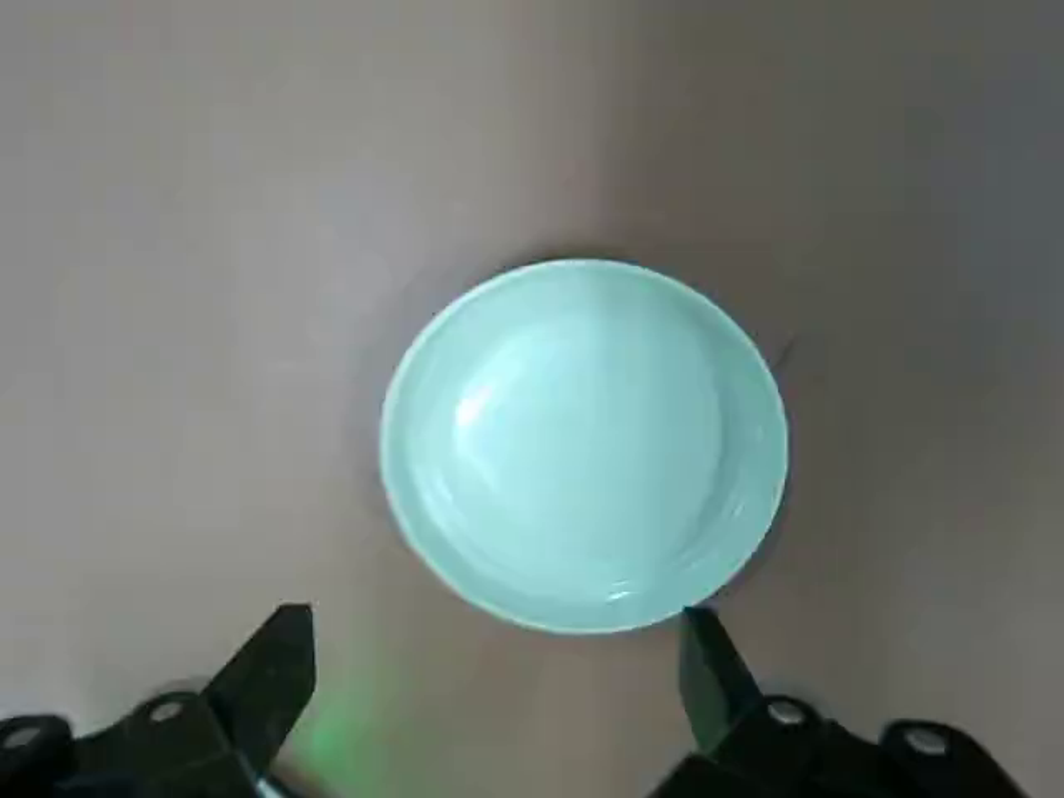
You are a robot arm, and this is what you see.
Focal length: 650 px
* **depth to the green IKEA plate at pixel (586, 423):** 32.8 cm.
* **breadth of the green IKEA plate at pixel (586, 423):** 19.7 cm.
